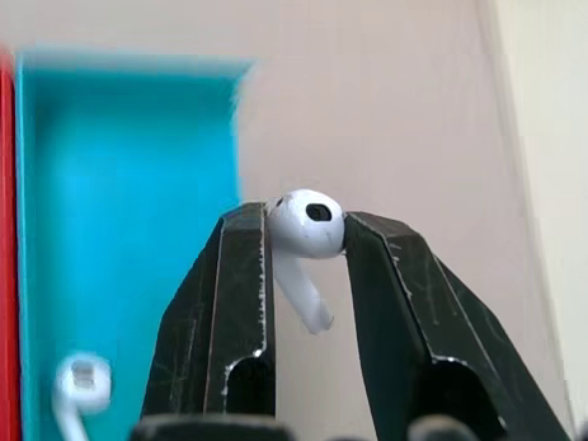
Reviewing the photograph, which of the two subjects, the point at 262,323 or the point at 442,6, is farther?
the point at 442,6

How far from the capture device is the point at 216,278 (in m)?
0.07

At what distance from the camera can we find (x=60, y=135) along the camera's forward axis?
0.15 m

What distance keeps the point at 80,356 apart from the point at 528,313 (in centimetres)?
18.7

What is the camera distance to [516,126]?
0.804ft

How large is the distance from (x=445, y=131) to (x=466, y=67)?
37 millimetres

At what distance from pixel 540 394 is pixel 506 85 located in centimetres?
21.8

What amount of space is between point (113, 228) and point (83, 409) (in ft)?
0.18

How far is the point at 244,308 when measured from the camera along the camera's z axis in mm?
66

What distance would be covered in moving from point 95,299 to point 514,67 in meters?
0.22

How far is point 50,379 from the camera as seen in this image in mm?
148

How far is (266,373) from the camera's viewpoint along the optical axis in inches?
2.41

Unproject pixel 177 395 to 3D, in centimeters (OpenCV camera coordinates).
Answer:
(-1.3, 2.0, 5.8)

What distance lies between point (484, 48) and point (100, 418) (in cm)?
23.0

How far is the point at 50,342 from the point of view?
0.15 m

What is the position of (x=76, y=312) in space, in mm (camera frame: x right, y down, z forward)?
(-67, 28, 152)

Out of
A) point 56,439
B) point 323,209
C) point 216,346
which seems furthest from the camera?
point 56,439

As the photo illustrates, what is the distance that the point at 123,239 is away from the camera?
16.1 cm

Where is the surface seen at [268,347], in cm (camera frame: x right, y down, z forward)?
(-0.3, 1.5, 6.2)

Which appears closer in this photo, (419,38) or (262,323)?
(262,323)

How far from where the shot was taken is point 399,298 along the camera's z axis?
70 mm

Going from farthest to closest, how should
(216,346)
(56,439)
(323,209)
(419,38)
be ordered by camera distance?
(419,38) → (56,439) → (323,209) → (216,346)
